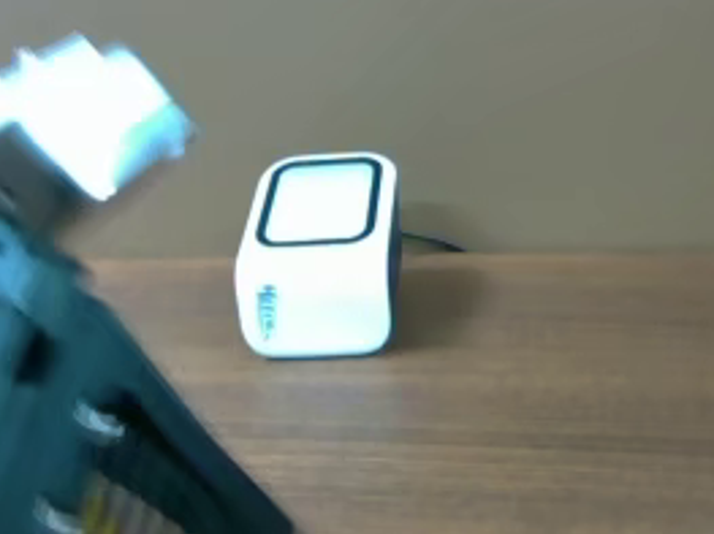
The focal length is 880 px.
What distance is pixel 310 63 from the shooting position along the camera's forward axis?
1.980 feet

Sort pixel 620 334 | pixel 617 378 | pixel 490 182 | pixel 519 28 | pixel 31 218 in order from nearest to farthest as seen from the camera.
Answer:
pixel 31 218 → pixel 617 378 → pixel 620 334 → pixel 519 28 → pixel 490 182

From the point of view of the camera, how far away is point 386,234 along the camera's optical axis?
1.684 ft

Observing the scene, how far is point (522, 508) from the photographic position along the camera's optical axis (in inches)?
14.84

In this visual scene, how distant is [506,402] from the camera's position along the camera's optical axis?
45.4 centimetres

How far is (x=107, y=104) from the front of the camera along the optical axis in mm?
225

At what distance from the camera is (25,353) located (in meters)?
0.173

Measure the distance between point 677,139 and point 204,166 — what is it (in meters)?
0.334

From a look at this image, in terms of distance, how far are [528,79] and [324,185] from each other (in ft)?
0.492

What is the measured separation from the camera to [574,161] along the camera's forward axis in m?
0.584

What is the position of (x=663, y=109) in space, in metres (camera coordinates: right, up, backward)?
(0.200, 0.103, -0.553)

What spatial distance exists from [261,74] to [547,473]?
1.146 feet

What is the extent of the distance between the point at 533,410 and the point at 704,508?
0.350 feet

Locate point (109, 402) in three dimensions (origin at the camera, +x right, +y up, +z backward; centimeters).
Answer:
(-4.9, -2.8, -18.7)

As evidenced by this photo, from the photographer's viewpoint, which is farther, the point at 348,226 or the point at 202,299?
the point at 202,299

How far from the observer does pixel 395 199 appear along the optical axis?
0.540 m

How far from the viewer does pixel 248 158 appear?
0.649 metres

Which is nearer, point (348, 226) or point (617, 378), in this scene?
point (617, 378)

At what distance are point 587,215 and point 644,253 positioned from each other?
48mm

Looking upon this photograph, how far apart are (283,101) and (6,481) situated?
0.482 meters

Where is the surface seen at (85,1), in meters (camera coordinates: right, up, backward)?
(-0.180, 0.179, -0.627)

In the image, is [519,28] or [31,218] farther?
[519,28]

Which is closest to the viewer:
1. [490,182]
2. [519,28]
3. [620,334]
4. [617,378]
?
[617,378]
